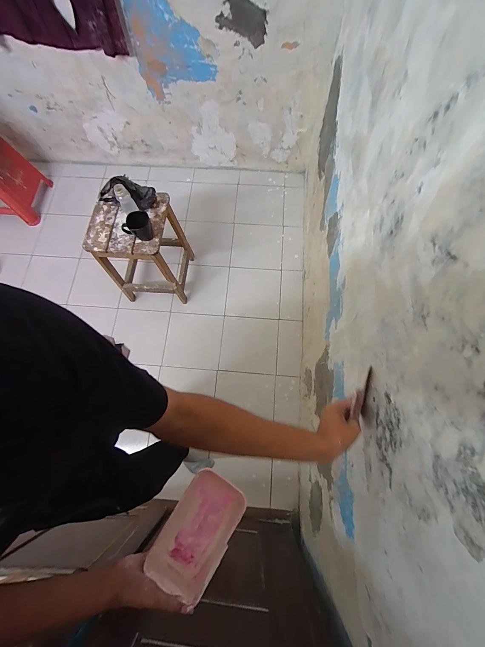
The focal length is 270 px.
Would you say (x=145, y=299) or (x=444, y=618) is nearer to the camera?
(x=444, y=618)

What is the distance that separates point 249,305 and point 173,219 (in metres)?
0.589

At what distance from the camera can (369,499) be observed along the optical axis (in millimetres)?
548

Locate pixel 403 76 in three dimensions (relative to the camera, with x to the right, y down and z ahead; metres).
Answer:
(0.307, -0.469, 0.520)

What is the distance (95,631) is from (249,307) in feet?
4.122

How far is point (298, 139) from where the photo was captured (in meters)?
1.561

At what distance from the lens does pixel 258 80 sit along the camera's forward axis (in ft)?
4.347

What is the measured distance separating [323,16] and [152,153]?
1110 millimetres

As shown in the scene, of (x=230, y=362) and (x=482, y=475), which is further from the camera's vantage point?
(x=230, y=362)

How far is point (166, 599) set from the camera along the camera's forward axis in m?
0.422

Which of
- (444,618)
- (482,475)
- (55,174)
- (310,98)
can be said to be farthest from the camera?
(55,174)

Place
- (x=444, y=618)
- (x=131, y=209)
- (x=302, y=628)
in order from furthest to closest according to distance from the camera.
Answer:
1. (x=131, y=209)
2. (x=302, y=628)
3. (x=444, y=618)

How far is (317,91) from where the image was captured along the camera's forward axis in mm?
1356

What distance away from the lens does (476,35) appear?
33.8 cm

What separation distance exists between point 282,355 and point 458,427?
111.5 cm

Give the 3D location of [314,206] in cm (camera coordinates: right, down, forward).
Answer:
(34.1, -55.8, 130.1)

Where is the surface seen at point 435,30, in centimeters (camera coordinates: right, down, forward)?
(30.1, -45.7, 42.6)

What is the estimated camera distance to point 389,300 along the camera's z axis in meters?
0.511

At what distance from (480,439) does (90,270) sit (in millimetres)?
1809

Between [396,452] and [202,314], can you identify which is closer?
[396,452]

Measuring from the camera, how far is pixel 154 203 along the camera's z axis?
3.669 ft

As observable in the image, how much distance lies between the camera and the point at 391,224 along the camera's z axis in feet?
1.716

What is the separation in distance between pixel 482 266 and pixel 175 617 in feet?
2.728
